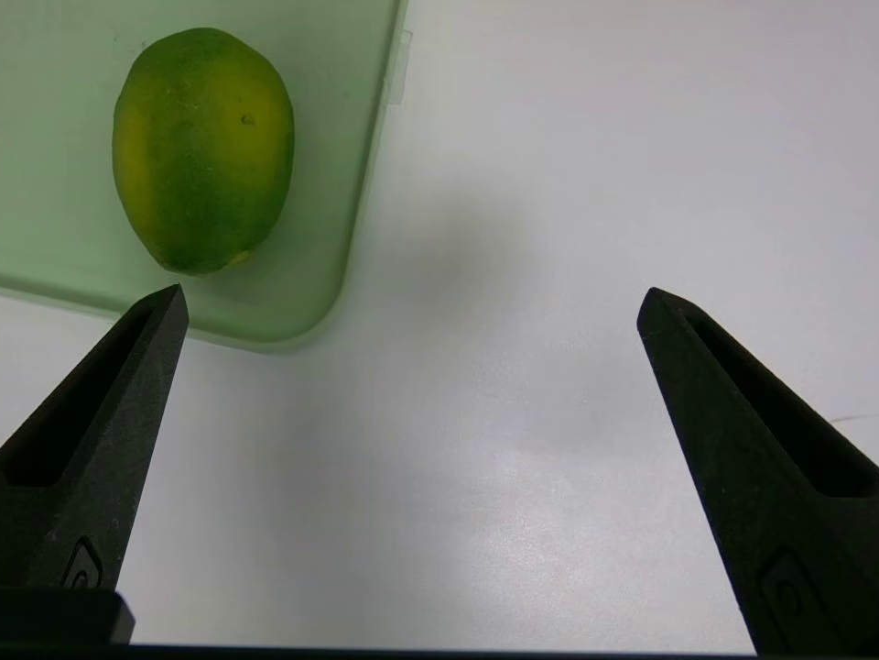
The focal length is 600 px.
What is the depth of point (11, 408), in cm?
26.2
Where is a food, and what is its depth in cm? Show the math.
Pixel: (201, 108)
Edge pixels: (113, 151), (293, 151)
Span in pixels = 293 - 113 = 180 px
Actual span ≈ 5.9 cm
Depth = focal length × actual span / span in pixels = 600 × 5.9 / 180 = 19.7 cm
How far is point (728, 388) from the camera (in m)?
0.088
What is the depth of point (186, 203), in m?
0.190
